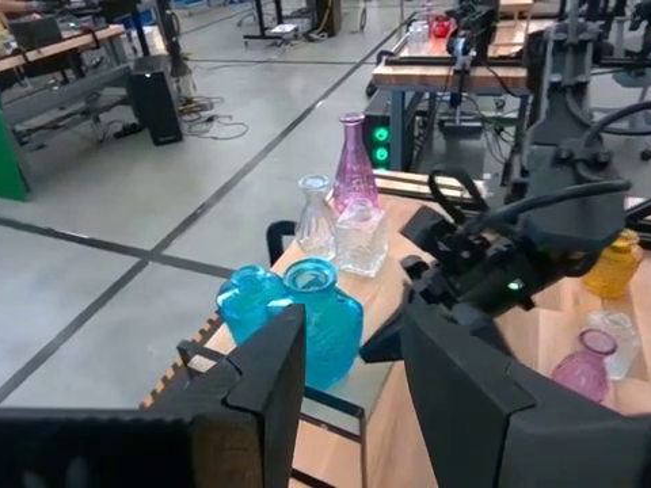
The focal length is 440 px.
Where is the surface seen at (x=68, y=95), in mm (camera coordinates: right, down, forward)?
(-1843, -1065, 3111)

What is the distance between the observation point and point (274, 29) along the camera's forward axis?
587.7 cm

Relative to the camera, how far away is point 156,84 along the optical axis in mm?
3365

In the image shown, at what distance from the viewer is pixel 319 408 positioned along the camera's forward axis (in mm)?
400

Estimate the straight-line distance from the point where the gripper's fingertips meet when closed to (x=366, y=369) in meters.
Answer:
0.345

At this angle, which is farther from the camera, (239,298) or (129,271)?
(129,271)

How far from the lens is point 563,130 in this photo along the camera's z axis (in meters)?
0.382

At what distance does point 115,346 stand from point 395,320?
1761 mm

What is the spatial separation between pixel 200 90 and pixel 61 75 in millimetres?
1538

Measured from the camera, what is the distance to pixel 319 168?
297.9cm

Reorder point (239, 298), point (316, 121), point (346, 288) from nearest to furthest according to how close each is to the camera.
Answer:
1. point (239, 298)
2. point (346, 288)
3. point (316, 121)

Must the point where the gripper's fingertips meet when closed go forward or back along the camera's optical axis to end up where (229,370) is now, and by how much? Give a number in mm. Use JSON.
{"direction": "back", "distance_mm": 40}

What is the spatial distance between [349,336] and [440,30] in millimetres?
1952

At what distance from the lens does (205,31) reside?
247.45 inches

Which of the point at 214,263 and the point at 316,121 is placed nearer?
the point at 214,263

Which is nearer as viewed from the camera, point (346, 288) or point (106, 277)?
point (346, 288)

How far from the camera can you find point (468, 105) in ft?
9.943

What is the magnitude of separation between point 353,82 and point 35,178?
9.829 ft

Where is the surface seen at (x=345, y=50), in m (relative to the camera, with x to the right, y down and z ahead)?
(0.244, -2.405, 5.480)

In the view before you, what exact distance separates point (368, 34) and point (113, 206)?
14.860ft

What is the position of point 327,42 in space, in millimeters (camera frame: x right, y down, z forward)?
(26, -2663, 5816)

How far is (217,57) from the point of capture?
5.600 meters

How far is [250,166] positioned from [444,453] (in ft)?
10.301

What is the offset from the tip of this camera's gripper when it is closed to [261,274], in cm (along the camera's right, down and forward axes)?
(-7.1, 0.9, 31.2)

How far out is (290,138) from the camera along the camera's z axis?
11.252 ft

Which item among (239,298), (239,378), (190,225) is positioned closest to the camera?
(239,378)

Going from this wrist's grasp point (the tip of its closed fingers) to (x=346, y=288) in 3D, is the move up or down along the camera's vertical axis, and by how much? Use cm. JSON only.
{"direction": "down", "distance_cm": 3.4}
